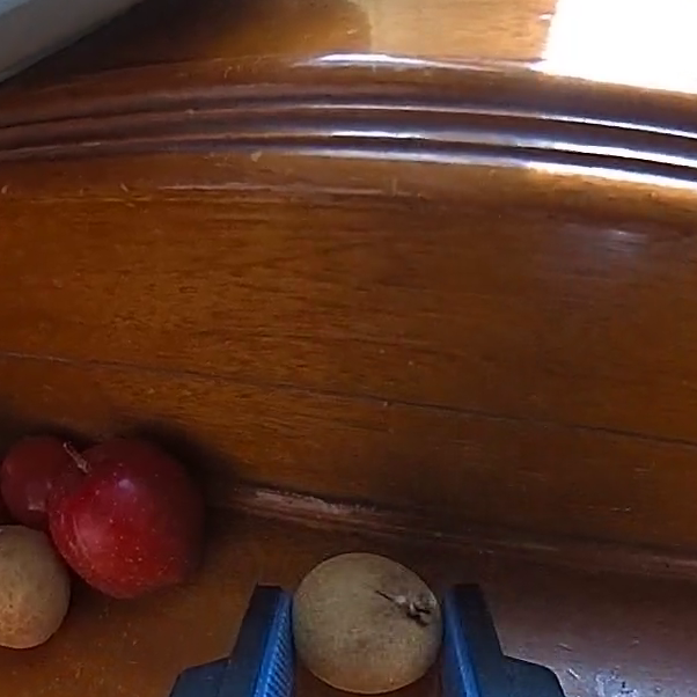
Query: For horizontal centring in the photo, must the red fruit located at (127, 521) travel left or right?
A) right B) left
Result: A)
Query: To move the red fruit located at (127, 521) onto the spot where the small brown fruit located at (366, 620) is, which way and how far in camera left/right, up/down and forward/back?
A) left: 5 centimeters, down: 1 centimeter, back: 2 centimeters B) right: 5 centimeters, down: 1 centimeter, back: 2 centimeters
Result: B)
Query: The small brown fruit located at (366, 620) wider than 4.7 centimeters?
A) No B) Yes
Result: A)
